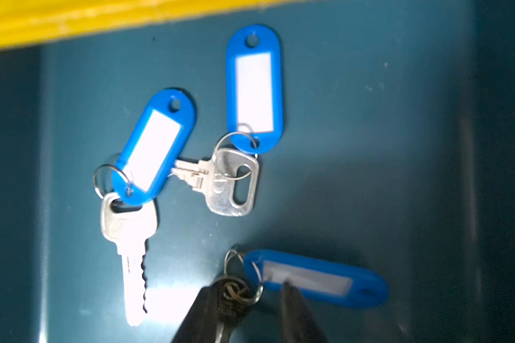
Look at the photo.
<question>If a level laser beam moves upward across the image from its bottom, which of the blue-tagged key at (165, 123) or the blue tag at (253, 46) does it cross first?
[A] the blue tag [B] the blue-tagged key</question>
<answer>[B] the blue-tagged key</answer>
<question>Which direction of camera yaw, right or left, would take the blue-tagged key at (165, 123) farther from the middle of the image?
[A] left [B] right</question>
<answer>[B] right</answer>
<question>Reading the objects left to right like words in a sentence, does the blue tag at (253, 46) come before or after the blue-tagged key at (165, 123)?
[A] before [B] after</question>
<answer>[B] after</answer>
